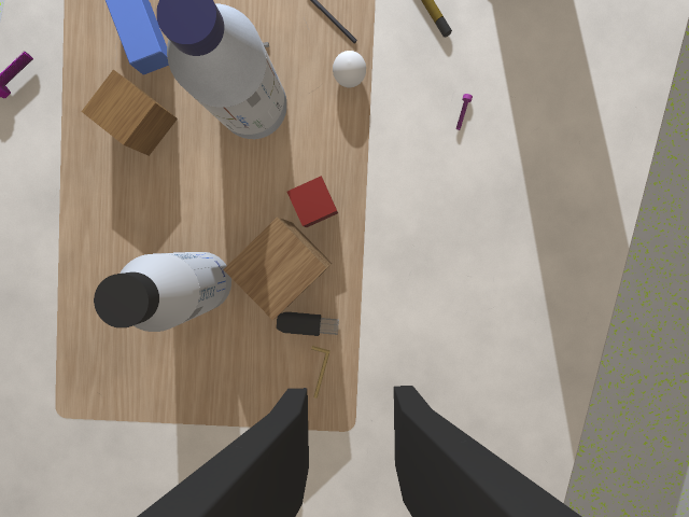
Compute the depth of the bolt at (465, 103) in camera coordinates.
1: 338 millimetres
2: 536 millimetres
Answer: 1
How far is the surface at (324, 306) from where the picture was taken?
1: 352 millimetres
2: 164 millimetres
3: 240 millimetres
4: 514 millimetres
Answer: 1
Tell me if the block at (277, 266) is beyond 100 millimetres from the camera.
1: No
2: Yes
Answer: 2
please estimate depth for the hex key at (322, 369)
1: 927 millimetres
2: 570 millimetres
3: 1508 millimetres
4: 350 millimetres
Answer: 4
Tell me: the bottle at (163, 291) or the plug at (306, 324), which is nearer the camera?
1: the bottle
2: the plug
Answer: 1
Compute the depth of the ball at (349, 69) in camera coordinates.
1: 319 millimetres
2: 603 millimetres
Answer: 1
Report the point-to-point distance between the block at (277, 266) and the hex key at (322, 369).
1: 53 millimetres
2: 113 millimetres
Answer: 2
